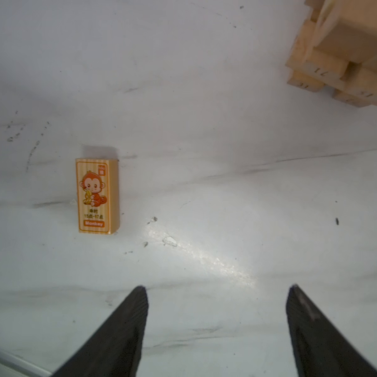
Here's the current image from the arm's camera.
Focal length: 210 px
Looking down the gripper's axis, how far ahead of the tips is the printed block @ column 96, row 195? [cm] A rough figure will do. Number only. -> 9
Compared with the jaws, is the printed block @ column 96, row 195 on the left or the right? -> left
